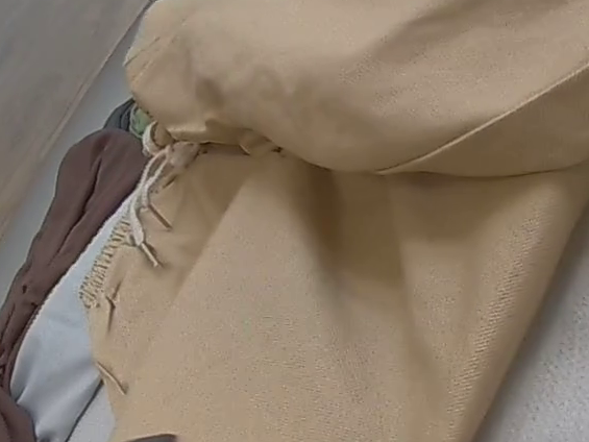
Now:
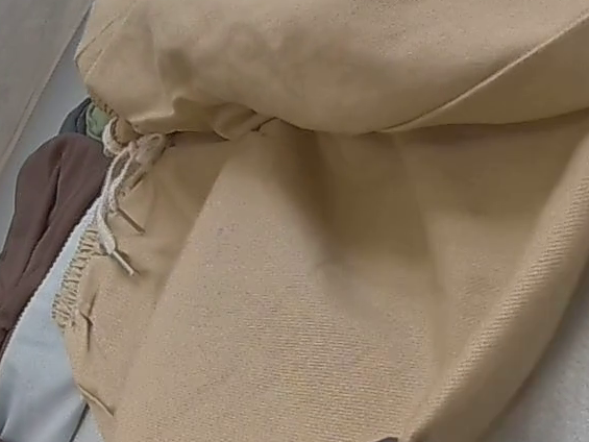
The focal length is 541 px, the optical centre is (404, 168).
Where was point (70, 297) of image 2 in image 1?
[97, 281]
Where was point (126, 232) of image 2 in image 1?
[155, 227]
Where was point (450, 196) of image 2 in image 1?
[424, 233]
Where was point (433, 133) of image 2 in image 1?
[413, 175]
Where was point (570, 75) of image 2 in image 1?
[515, 142]
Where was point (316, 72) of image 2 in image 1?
[316, 116]
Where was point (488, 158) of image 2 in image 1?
[453, 202]
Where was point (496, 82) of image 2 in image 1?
[454, 142]
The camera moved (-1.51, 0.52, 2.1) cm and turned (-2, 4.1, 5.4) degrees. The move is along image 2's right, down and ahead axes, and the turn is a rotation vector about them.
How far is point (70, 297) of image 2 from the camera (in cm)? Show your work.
In image 1: (97, 281)
Lens distortion: too large to triangulate
Estimated depth: about 31.3 cm
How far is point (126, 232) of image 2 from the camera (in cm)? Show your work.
In image 1: (155, 227)
Lens distortion: too large to triangulate
Estimated depth: about 30.0 cm
